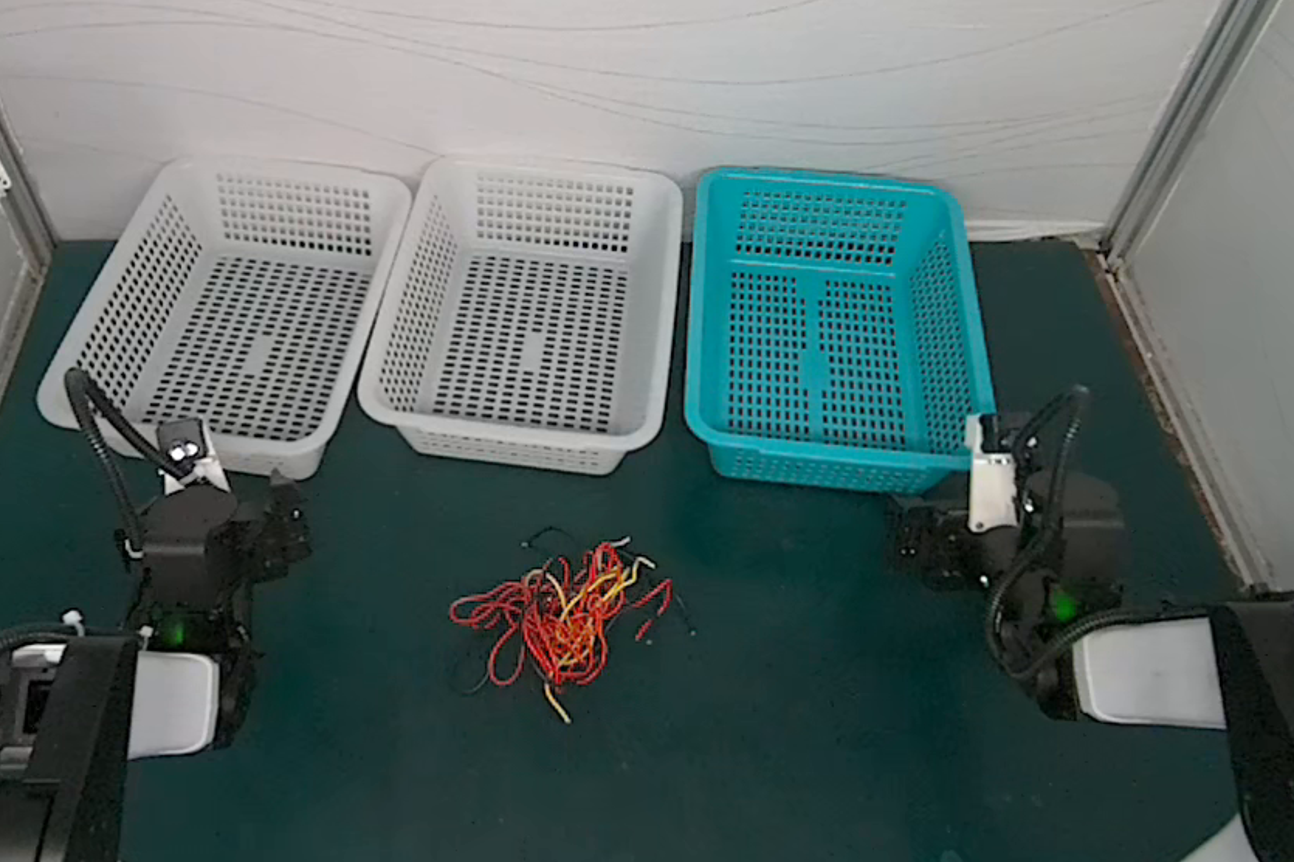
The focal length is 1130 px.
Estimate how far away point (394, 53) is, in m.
1.092
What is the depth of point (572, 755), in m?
0.890
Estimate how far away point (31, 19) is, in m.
1.057
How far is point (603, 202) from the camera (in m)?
1.184
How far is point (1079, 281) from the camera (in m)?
1.247
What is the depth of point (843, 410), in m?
1.107
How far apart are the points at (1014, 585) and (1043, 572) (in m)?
0.021
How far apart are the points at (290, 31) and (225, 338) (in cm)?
31.3
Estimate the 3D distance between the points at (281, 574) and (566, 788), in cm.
27.8
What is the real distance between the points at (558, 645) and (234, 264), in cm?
57.2
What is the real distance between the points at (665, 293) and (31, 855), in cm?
73.7
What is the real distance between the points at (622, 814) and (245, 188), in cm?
71.8
